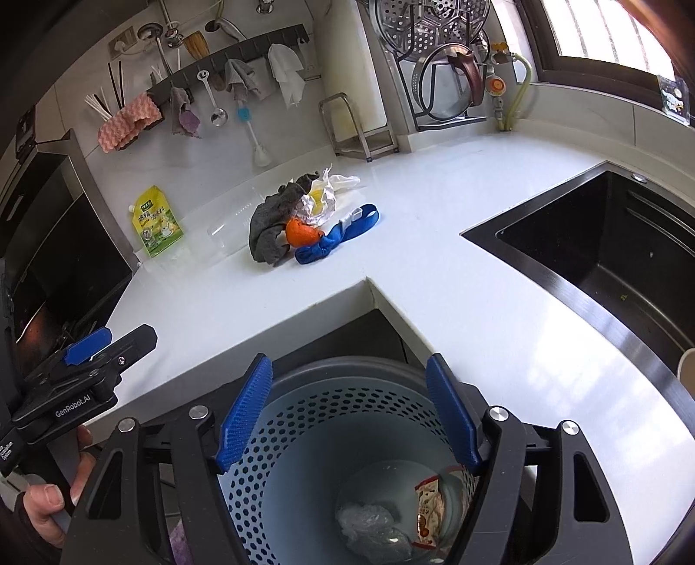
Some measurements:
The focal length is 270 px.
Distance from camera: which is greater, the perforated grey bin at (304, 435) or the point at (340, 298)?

the perforated grey bin at (304, 435)

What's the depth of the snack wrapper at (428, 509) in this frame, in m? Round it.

0.28 meters

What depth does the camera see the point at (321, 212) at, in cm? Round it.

31 centimeters

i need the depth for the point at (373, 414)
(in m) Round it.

0.28 meters

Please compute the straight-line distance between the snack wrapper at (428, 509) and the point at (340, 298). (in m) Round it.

0.33 meters

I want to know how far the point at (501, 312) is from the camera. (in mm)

151 millimeters

